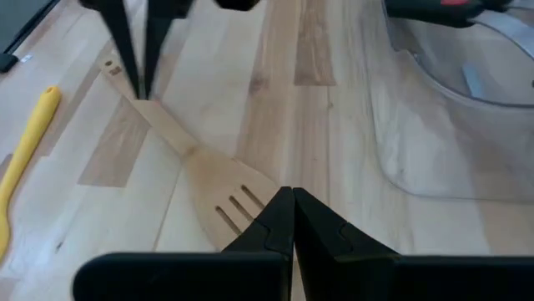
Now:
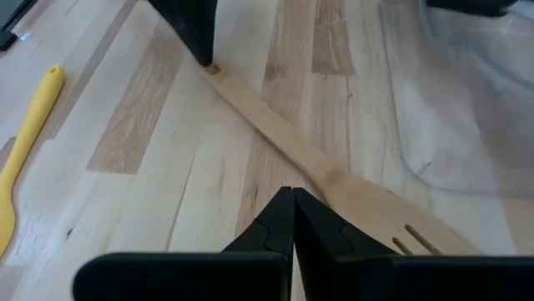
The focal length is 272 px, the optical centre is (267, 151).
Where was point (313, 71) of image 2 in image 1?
[295, 83]
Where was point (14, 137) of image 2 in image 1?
[11, 153]
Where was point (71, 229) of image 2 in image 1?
[61, 242]
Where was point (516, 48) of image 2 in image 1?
[493, 54]
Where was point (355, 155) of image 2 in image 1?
[334, 164]
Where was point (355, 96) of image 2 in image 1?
[335, 106]
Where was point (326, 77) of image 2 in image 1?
[308, 88]
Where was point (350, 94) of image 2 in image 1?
[331, 104]
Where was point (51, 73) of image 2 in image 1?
[47, 92]
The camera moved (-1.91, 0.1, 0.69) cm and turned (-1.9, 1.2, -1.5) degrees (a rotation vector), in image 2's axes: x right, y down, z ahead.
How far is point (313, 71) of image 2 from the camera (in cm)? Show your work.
Match in image 1: (295, 83)
Lens distortion: small
Without the rotation = (295, 83) rotated by (1.9, -1.2, 1.5) degrees = (291, 74)
Parallax in x = 291 - 313 = -22 px
Pixels from centre = 291 - 267 = 24 px
Depth = (focal length * move right - pixels from centre * move ahead) / parallax = (272 * (-1.91) - 24 * 0.69) / (-22) = (-519.52 - 16.56) / (-22) = -536.08 / (-22) = 24.4 cm
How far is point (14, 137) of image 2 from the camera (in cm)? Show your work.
Match in image 1: (11, 153)
Lens distortion: small
Without the rotation = (11, 153) rotated by (1.9, -1.2, 1.5) degrees = (0, 137)
Parallax in x = 0 - 14 = -14 px
Pixels from centre = 0 - 267 = -267 px
Depth = (focal length * move right - pixels from centre * move ahead) / parallax = (272 * (-1.91) - (-267) * 0.69) / (-14) = (-519.52 - (-184.23)) / (-14) = -335.29 / (-14) = 23.9 cm
